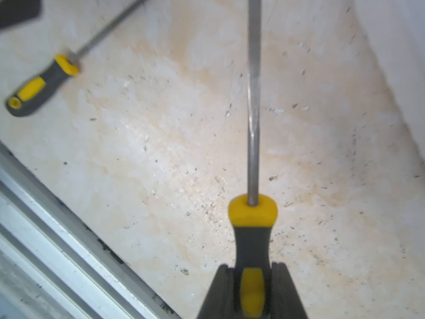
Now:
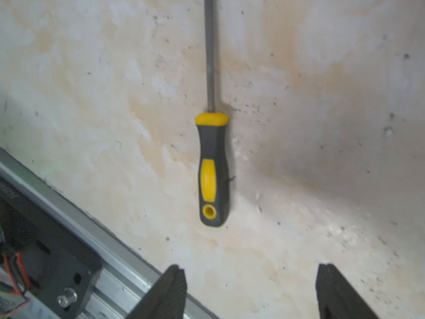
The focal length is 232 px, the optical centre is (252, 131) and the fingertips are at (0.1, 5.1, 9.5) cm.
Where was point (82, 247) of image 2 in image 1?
out of view
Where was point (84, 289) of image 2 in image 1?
out of view
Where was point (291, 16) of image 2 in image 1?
[186, 33]
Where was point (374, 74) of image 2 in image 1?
[224, 80]
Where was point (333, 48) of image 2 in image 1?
[206, 59]
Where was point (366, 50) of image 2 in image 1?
[222, 66]
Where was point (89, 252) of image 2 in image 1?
out of view
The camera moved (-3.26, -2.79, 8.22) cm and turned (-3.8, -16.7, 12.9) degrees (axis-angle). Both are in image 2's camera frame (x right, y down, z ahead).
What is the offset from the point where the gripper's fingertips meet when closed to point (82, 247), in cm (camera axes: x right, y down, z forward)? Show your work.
Same point in image 1: out of view, so can't triangulate
Depth by eye ≈ 17.3 cm
Right of the camera ≈ -12.7 cm
Down from the camera ≈ 8.1 cm
From the fingertips = (right, down, depth) - fingertips = (-12.7, 8.1, 17.3) - (0.1, 5.1, 9.5) = (-12.8, 3.0, 7.8) cm
If I closed now, would that point be between the fingertips? no
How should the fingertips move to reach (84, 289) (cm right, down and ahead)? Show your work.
Same point in image 1: out of view, so can't triangulate
Depth by eye ≈ 17.0 cm
Right of the camera ≈ -12.4 cm
Down from the camera ≈ 10.8 cm
From the fingertips = (right, down, depth) - fingertips = (-12.4, 10.8, 17.0) - (0.1, 5.1, 9.5) = (-12.5, 5.7, 7.5) cm
If I closed now, would that point be between the fingertips? no
